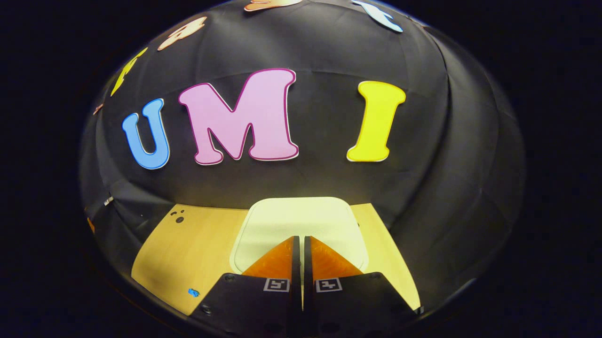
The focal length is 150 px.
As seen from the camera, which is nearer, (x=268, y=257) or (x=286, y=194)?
(x=268, y=257)

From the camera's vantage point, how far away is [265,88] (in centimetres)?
30.9

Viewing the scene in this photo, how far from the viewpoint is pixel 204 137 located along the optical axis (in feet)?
1.224

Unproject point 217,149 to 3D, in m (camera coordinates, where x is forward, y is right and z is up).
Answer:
(0.407, -0.255, 0.088)

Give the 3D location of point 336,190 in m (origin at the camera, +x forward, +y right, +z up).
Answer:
(0.555, 0.136, -0.067)

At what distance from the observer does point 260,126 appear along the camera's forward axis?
0.373 meters

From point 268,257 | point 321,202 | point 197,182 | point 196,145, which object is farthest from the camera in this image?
point 197,182

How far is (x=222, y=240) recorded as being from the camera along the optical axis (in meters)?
0.489

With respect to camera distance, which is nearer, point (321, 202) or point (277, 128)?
point (321, 202)

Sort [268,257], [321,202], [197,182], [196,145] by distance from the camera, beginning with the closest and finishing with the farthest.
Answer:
[268,257] → [321,202] → [196,145] → [197,182]

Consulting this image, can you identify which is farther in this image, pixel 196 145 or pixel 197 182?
pixel 197 182

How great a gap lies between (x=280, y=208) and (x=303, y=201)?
4.7 centimetres

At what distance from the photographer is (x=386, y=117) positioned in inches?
14.24

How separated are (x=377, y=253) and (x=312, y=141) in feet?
1.593

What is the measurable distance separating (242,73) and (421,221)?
926 millimetres

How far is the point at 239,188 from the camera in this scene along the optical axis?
0.528 m

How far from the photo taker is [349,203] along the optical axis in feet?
2.035

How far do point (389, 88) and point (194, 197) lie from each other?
2.912 feet

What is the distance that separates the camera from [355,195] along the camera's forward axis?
1.898 feet

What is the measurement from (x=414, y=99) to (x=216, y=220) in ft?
3.118

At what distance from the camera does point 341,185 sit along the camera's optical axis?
0.537m

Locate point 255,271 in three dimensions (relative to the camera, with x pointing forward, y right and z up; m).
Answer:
(0.077, -0.030, -0.073)

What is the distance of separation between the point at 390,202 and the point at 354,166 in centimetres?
34.3
